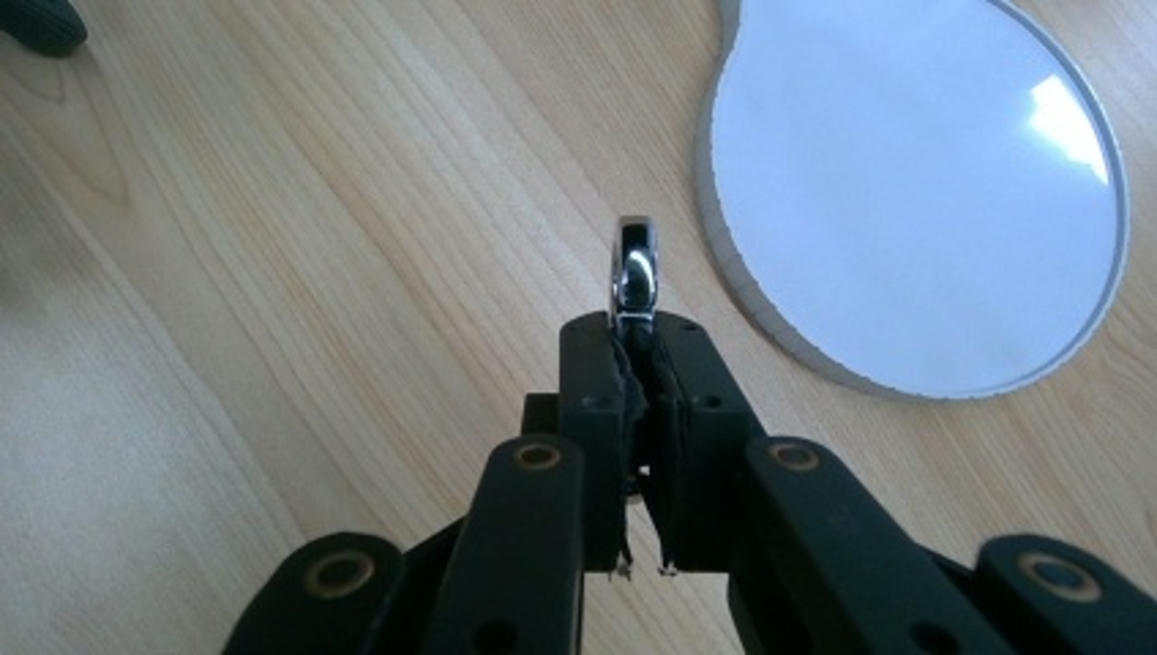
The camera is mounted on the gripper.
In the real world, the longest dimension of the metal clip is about 18 mm.
